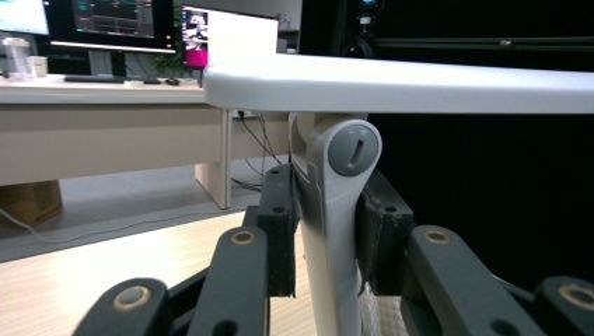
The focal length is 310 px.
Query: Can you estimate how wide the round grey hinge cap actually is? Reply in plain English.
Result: Something like 1.4 cm.
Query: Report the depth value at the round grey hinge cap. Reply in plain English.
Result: Around 7.5 cm.
